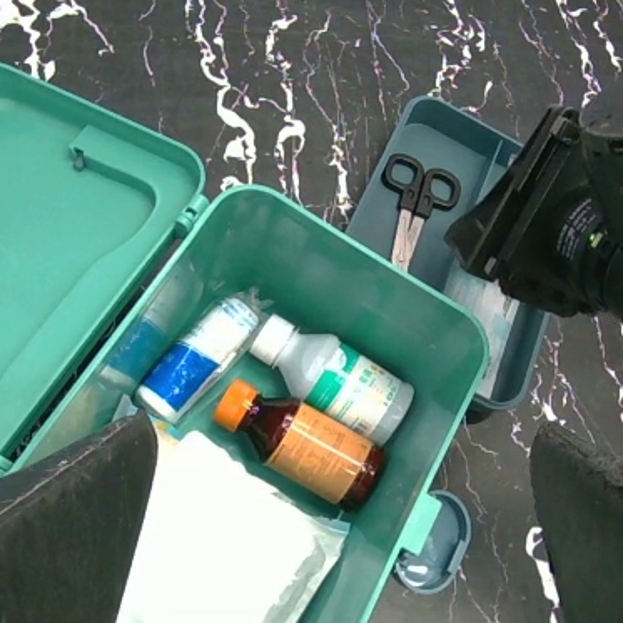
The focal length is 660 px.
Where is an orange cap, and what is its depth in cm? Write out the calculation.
Location: (243, 395)
Opposite edges: (222, 424), (248, 384)
Size in the image = √((248 - 222)² + (424 - 384)²) = 48 px
True size ≈ 2.7 cm
Distance = focal length × true size / size in the image = 660 × 2.7 / 48 = 37.1 cm
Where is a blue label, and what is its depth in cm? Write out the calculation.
Location: (182, 371)
Opposite edges: (160, 396), (198, 352)
Size in the image = √((198 - 160)² + (396 - 352)²) = 58 px
True size ≈ 3.3 cm
Distance = focal length × true size / size in the image = 660 × 3.3 / 58 = 37.6 cm
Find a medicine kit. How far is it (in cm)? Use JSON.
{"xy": [19, 227], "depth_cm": 34.2}
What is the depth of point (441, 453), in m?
0.301
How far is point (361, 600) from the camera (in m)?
0.283
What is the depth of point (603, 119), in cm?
23.8
